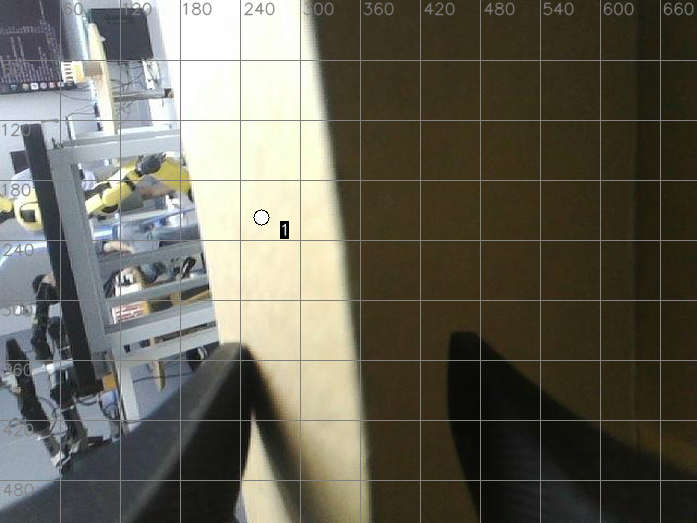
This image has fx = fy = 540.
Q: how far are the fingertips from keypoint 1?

Estimated at 4.2cm.

